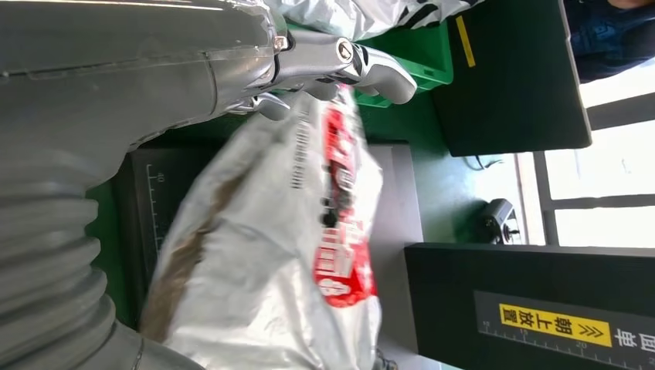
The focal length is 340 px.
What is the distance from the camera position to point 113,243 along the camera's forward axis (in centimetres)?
24.6

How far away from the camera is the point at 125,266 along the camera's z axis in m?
0.248
